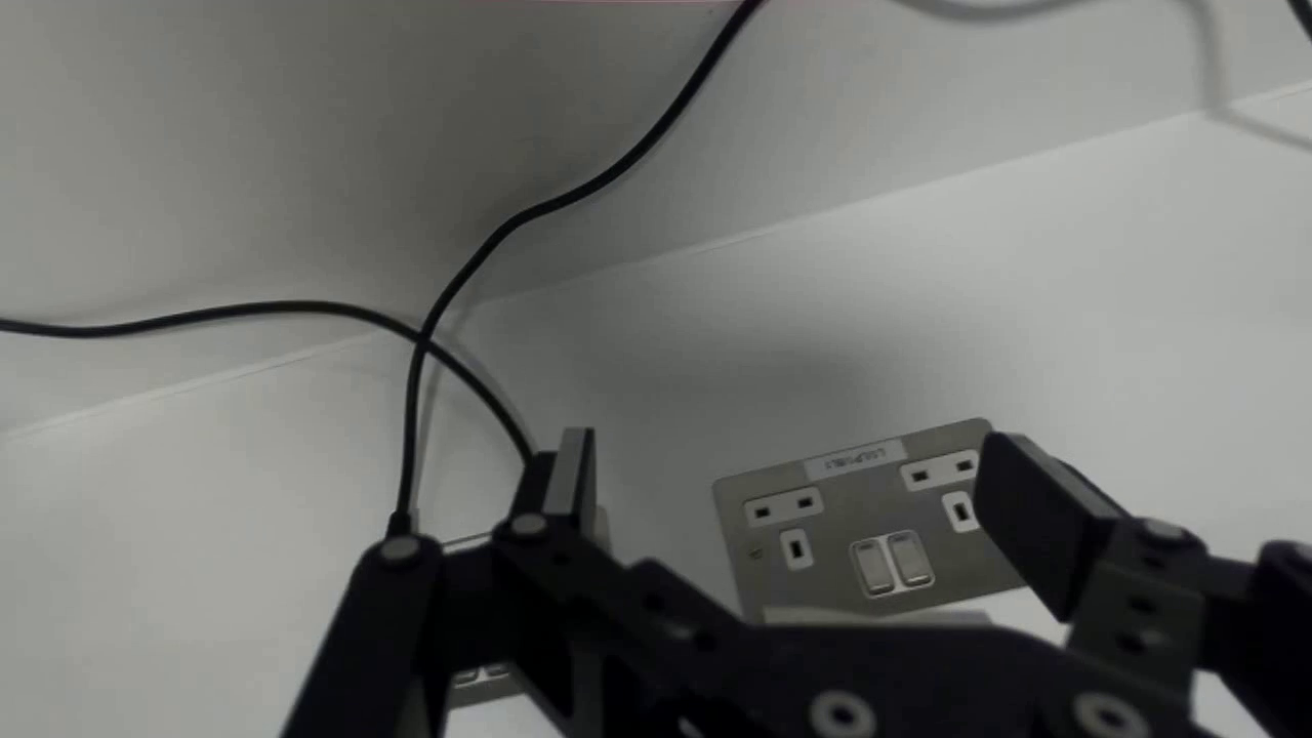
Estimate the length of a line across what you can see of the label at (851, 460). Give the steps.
Real size ≈ 5.2 cm
Edges: (806, 471), (904, 448)
Size in the image = √((904 − 806)² + (471 − 448)²) = 101 px
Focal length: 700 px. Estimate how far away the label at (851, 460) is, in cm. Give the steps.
Distance from the camera = focal length × real size / size in the image = 700 × 5.2 / 101 = 36.0 cm
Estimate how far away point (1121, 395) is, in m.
0.357
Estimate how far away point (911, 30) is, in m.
0.362
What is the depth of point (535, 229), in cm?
42.5
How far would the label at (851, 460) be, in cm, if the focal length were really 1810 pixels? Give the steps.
Distance from the camera = focal length × real size / size in the image = 1810 × 5.2 / 101 = 93.2 cm
